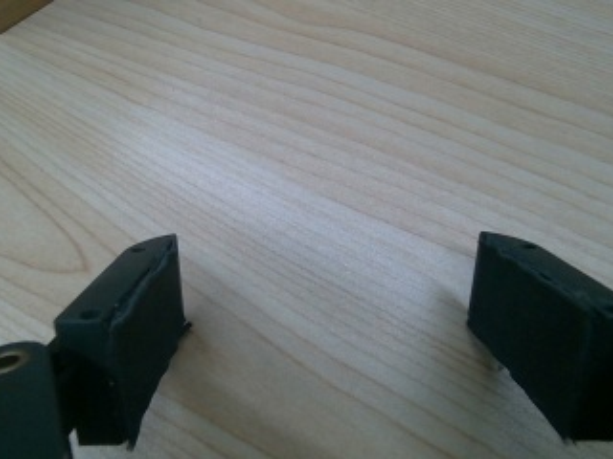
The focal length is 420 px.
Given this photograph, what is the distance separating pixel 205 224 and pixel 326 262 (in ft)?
0.116

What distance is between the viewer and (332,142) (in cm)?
13.2

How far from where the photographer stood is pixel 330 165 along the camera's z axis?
0.418ft

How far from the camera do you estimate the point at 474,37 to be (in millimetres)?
160

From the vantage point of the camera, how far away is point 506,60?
0.154m

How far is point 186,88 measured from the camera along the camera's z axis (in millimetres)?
143

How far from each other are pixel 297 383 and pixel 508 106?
11.4cm

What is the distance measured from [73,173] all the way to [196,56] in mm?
62

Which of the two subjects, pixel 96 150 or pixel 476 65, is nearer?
pixel 96 150

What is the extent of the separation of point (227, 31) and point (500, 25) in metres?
0.106

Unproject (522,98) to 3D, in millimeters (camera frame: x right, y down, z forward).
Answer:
(73, -45, 144)

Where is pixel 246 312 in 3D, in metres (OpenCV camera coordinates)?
(-0.015, 0.021, 0.104)

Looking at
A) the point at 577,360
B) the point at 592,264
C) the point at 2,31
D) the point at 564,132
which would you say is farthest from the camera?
the point at 2,31

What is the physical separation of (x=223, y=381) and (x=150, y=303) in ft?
0.116

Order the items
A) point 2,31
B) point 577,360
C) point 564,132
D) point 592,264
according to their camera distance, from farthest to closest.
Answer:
point 2,31, point 564,132, point 592,264, point 577,360

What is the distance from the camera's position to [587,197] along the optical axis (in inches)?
4.86

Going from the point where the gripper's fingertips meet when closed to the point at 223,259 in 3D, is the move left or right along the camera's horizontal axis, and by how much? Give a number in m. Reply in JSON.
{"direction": "left", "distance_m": 0.027}

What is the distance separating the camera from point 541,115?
0.140 meters

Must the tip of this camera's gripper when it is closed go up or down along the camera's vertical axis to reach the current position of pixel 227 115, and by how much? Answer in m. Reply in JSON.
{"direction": "up", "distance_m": 0.044}

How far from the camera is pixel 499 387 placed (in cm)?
9.7

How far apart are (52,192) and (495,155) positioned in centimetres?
13.5

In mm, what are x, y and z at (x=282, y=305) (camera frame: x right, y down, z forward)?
(-6, 19, 105)

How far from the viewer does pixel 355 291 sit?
10.7 centimetres

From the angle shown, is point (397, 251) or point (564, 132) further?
point (564, 132)

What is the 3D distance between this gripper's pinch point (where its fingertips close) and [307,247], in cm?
0.5

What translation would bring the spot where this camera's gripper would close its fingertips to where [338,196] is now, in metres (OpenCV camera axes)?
(0.005, -0.016, 0.009)

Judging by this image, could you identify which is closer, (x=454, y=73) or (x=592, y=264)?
(x=592, y=264)
